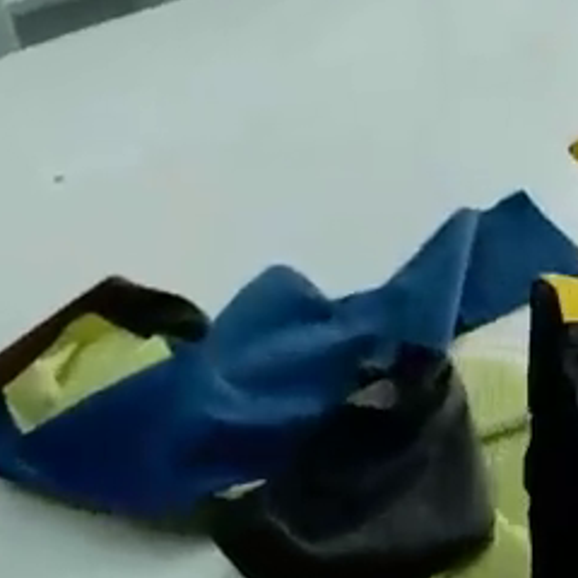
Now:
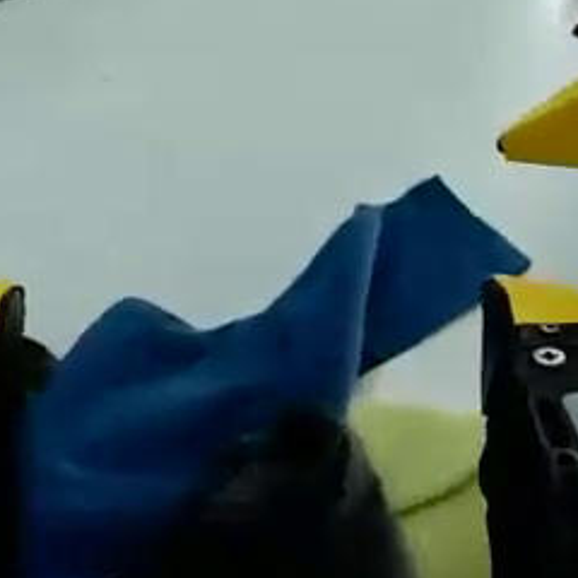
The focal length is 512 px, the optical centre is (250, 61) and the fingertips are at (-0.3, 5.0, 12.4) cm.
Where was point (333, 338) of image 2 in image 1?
[437, 307]
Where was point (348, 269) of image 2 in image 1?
[449, 257]
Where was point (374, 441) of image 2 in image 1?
[467, 377]
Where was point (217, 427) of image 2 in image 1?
[348, 360]
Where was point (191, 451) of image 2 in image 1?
[325, 378]
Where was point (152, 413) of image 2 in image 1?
[299, 348]
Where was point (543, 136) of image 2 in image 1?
out of view
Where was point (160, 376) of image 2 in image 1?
[306, 323]
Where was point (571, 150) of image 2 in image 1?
out of view
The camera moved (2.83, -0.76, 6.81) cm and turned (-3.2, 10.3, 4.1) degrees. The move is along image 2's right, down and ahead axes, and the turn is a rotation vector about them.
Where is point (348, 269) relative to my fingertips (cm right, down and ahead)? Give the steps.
In image 1: (449, 257)
Lens distortion: too large to triangulate
Depth by eye ≈ 21.6 cm
Right of the camera ≈ 4.5 cm
Down from the camera ≈ 9.4 cm
Offset = (right, down, depth) - fingertips = (4.5, 9.4, 21.6) - (-0.3, 5.0, 12.4) = (4.8, 4.4, 9.2) cm
Would the fingertips close on that exact spot? no
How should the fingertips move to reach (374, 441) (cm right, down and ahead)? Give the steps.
In image 1: (467, 377)
Lens distortion: too large to triangulate
Depth by eye ≈ 15.3 cm
Right of the camera ≈ 4.8 cm
Down from the camera ≈ 14.7 cm
Offset = (right, down, depth) - fingertips = (4.8, 14.7, 15.3) - (-0.3, 5.0, 12.4) = (5.1, 9.7, 2.9) cm
Would the fingertips close on that exact spot? no
